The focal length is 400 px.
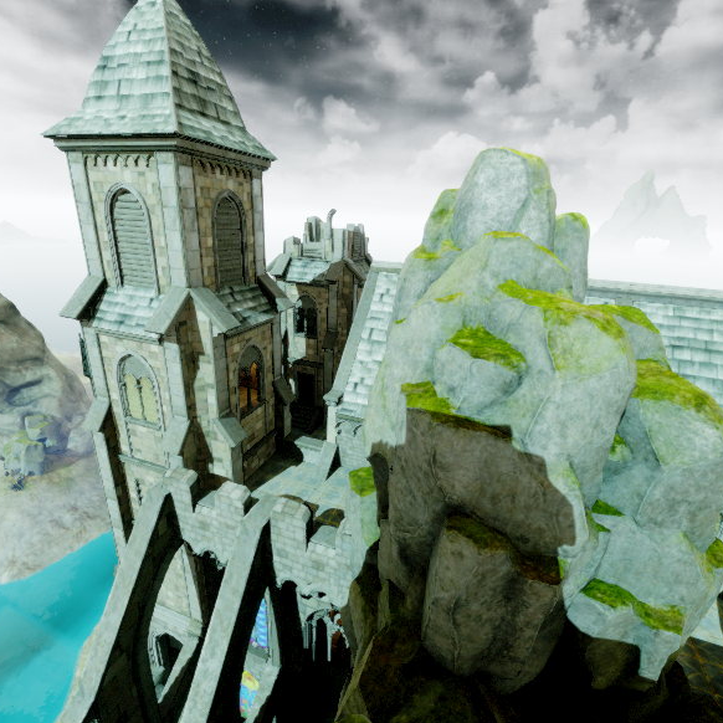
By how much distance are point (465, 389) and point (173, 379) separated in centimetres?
1202

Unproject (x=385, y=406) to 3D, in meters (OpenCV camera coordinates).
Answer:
(0.59, 1.12, 9.76)

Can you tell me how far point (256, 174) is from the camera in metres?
17.0

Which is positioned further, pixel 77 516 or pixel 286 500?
pixel 77 516

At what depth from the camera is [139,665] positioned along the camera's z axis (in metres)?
14.9

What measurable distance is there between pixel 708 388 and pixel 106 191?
2440 cm

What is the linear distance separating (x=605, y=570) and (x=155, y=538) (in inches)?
576

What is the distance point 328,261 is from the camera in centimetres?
2782

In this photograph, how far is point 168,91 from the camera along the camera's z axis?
1309 cm

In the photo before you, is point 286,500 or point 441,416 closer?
point 441,416

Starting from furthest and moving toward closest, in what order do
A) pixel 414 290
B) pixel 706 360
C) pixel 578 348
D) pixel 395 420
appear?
pixel 706 360, pixel 414 290, pixel 395 420, pixel 578 348

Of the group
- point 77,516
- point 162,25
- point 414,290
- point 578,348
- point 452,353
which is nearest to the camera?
point 578,348

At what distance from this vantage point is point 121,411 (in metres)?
16.6

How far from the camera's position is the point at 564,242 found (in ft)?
32.9

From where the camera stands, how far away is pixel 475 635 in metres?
7.04

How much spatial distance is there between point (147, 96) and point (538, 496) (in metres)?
16.4

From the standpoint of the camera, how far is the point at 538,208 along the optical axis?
31.7ft

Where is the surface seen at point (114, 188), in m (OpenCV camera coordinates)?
(-8.75, -6.14, 14.20)

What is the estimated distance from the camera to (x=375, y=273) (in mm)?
21783

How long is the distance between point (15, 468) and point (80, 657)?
26853mm

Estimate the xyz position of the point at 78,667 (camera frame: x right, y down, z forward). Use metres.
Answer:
(-26.18, 28.37, 36.35)

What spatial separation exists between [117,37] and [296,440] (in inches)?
680
